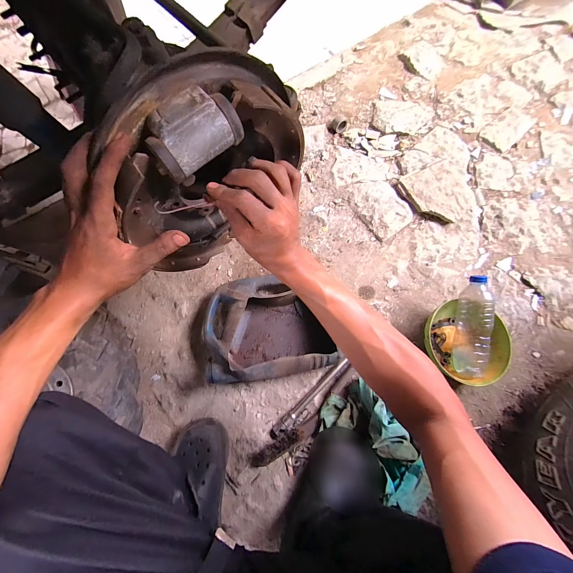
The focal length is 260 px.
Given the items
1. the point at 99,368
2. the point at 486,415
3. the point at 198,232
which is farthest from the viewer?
the point at 486,415

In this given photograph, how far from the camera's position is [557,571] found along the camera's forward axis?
0.526 ft

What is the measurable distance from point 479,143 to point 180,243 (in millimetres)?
969

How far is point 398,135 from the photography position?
0.836 meters

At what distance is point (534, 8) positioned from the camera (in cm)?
91.1

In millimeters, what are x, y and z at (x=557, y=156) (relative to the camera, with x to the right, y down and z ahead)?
(800, -385, 779)

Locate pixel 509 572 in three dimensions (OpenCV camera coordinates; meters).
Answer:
(0.137, 0.176, 0.162)

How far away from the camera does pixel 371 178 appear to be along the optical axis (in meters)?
0.781

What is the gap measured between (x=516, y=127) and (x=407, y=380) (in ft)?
3.169

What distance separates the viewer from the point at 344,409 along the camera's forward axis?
586 millimetres

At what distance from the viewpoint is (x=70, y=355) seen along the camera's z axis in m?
0.441

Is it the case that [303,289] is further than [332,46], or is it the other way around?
[332,46]

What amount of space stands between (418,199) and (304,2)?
87.7cm

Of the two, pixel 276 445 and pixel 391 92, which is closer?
pixel 276 445

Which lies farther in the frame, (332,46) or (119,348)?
(332,46)

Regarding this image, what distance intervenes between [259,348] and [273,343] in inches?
1.52

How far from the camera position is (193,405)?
62.6cm

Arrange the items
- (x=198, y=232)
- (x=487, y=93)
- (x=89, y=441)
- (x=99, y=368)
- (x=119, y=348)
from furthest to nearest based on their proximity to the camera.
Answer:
(x=487, y=93) → (x=119, y=348) → (x=99, y=368) → (x=198, y=232) → (x=89, y=441)

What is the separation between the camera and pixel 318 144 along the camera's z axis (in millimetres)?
775

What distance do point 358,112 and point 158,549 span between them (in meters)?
1.117

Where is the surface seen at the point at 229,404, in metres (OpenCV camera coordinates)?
(-0.135, 0.280, 0.626)

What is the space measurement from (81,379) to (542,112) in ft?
4.613

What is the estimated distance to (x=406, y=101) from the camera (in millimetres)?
860
